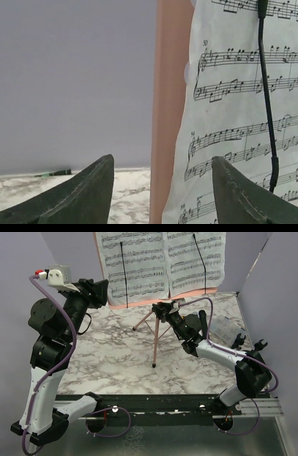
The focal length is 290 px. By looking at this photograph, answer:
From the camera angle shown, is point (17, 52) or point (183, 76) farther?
point (17, 52)

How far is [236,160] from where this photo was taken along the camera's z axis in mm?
210

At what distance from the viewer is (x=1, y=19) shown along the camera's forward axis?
58.6 centimetres

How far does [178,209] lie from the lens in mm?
185

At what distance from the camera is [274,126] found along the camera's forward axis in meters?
0.228

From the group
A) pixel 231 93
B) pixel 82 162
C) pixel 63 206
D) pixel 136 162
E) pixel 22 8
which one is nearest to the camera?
pixel 63 206

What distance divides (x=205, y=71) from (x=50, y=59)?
0.545 meters

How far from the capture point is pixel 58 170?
2.739 feet

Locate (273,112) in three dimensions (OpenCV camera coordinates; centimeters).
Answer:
(10.1, 0.0, 22.4)

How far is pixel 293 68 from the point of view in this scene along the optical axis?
0.732 feet

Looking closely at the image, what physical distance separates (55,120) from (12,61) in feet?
0.582

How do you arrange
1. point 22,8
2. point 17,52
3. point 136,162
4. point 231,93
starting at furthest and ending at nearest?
point 136,162, point 17,52, point 22,8, point 231,93

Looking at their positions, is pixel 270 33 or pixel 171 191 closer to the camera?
pixel 171 191

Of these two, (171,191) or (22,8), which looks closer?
(171,191)

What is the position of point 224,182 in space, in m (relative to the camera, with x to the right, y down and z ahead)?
(0.030, 0.028, 0.111)

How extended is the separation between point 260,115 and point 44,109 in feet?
1.974

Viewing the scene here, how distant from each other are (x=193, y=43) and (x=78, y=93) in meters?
0.584

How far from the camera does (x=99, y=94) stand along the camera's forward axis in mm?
731

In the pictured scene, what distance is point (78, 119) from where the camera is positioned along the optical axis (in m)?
0.755

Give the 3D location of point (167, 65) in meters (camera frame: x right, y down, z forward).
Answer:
(0.010, -0.025, 0.158)

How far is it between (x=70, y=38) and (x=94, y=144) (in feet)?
1.008

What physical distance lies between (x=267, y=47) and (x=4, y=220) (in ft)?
0.625

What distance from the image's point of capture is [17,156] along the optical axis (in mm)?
774
